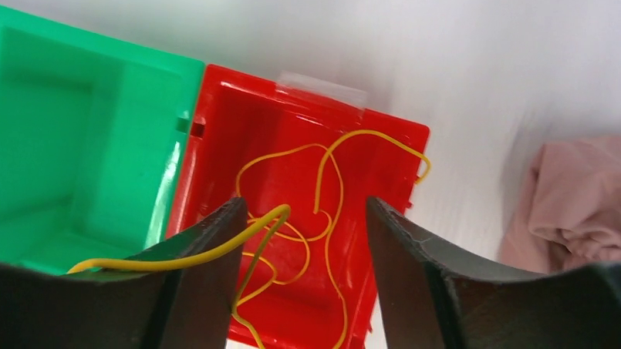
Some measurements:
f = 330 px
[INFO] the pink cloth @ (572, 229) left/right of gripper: right
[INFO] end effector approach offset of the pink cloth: 0.9 cm
